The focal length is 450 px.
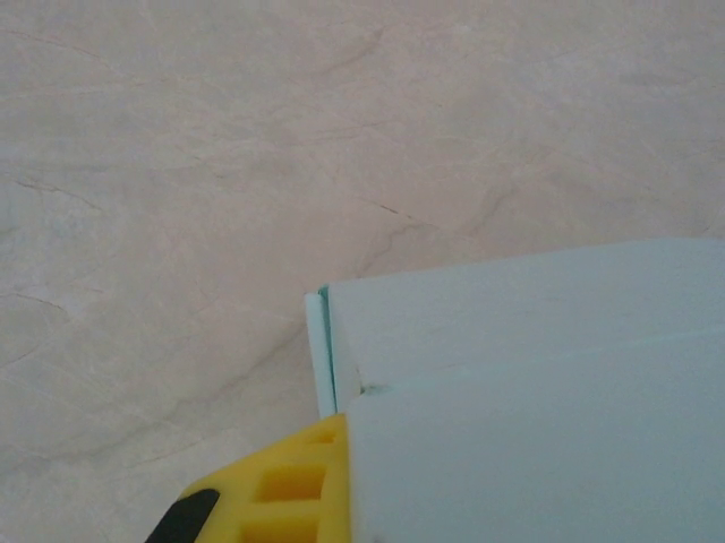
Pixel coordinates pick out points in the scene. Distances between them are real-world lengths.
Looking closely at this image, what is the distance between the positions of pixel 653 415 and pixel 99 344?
20.5cm

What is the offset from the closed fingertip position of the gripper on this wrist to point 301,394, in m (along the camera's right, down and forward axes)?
(-0.024, 0.016, 0.096)

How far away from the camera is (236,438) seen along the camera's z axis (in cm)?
18.1

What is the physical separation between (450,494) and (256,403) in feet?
0.46

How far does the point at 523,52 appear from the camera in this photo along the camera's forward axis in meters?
0.28

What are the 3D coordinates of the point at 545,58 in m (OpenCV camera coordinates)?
(0.122, -0.138, 0.283)

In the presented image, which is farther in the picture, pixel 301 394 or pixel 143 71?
pixel 143 71

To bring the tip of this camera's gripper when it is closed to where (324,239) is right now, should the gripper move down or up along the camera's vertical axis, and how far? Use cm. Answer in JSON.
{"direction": "up", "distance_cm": 5.2}

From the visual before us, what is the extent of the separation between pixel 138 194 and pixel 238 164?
53 millimetres

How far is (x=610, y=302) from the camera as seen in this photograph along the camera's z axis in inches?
4.39

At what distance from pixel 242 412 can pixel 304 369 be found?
31 millimetres

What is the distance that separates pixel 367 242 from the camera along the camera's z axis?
8.71 inches

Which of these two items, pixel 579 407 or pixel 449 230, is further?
pixel 449 230

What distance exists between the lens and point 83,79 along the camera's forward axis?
264 millimetres

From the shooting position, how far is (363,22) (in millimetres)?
293

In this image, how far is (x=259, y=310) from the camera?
0.671 feet

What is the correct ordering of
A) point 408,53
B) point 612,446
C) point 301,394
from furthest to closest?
point 408,53, point 301,394, point 612,446

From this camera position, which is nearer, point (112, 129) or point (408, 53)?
point (112, 129)

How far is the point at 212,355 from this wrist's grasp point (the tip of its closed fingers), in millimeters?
120

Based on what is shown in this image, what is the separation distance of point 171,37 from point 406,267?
0.706 feet

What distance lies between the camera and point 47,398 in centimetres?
18.5

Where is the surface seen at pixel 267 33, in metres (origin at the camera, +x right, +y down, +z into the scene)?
(-0.057, -0.155, 0.286)

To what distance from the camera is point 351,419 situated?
7.7 cm

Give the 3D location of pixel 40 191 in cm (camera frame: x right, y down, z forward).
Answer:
(-16.4, -4.2, 22.9)

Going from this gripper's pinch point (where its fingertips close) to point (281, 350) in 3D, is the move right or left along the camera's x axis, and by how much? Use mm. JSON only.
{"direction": "left", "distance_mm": 34}

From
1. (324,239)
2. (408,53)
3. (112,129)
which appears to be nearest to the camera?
(324,239)

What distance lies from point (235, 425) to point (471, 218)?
0.491ft
